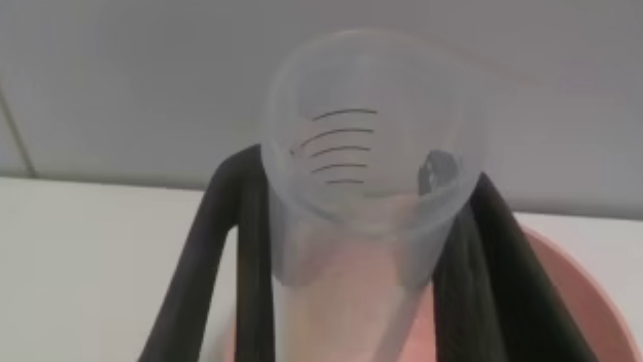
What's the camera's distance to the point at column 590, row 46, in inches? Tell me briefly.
Somewhere near 11.9 inches.
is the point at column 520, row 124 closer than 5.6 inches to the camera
Nope.
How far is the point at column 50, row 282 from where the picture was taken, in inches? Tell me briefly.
Somewhere near 13.1 inches.
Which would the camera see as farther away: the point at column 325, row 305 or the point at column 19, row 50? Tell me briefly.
The point at column 19, row 50.
